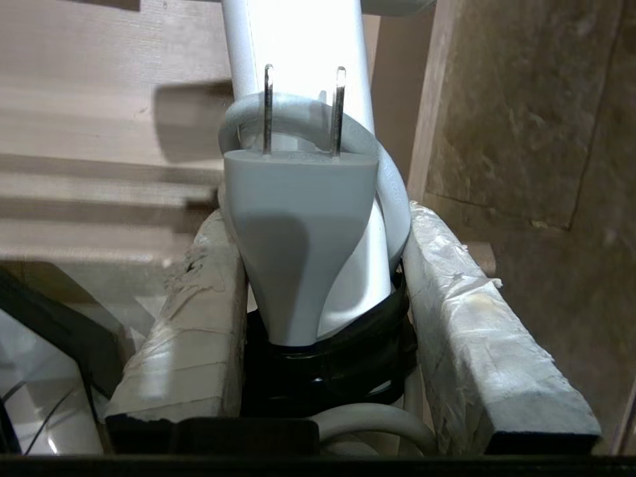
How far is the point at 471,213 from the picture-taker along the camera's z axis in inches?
18.41

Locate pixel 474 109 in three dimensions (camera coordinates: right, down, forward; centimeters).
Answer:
(16.2, -13.4, 45.8)

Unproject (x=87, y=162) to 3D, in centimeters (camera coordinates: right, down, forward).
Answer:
(-22.2, -7.3, 39.9)

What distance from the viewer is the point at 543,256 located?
0.380 m

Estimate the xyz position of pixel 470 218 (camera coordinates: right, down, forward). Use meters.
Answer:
(0.161, -0.022, 0.470)

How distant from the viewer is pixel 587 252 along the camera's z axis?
13.37 inches

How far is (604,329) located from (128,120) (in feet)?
1.438

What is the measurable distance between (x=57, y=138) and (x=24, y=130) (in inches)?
1.13

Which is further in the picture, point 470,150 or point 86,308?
point 86,308

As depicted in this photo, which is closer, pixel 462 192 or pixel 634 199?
pixel 634 199

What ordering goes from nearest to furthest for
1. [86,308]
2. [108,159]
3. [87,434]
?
[108,159] → [87,434] → [86,308]

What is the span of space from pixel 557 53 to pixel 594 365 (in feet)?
0.813

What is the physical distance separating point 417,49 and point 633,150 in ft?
0.553

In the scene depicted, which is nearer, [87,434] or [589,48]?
[589,48]

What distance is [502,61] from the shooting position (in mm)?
418

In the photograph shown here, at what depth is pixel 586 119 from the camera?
33.5cm

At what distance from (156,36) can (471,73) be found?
31.8 centimetres

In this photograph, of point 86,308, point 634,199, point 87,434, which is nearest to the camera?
point 634,199

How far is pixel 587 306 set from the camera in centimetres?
34.3

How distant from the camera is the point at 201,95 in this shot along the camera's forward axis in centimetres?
41.0

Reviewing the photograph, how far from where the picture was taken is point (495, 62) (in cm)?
42.6

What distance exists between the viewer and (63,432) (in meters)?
0.516

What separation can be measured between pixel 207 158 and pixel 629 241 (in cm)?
35.6
